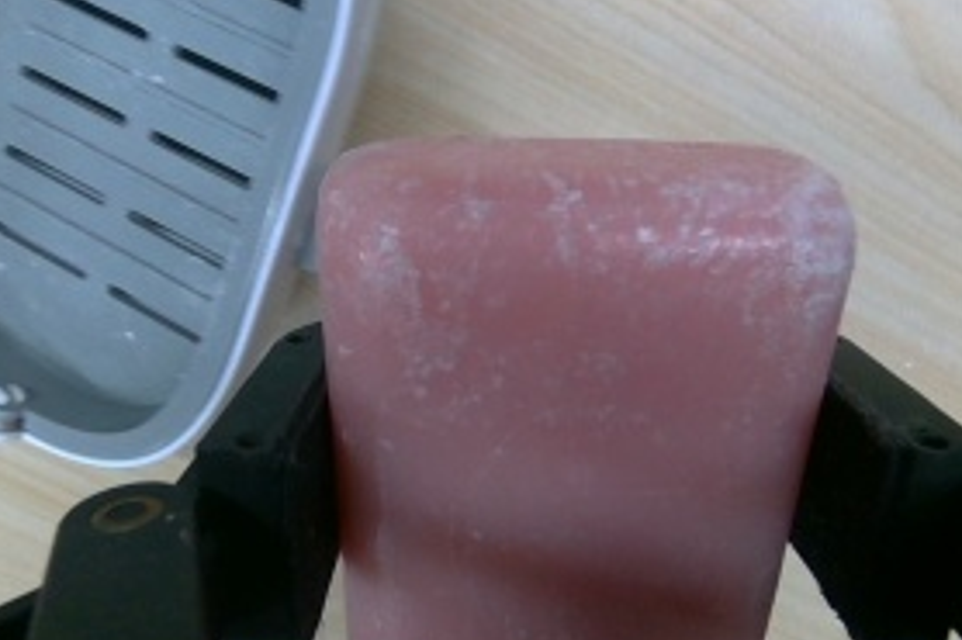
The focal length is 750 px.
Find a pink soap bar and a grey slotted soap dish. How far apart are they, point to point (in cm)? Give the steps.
Pink soap bar: pixel (586, 288), depth ≈ 6.9 cm
Grey slotted soap dish: pixel (133, 53), depth ≈ 14.0 cm
Gap across the image ≈ 9.0 cm
Depth gap = 14.0 - 6.9 = 7.1 cm
Distance = √(gap across the image² + depth gap²) = √(9.0² + 7.1²) = 11.5 cm
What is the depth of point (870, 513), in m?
0.07
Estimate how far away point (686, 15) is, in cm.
16.6
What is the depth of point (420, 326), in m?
0.07
